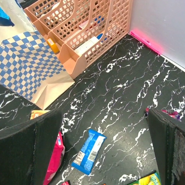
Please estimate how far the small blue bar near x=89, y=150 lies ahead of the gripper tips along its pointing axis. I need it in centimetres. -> 8.3 cm
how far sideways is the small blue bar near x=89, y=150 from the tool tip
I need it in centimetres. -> left 6.4 cm
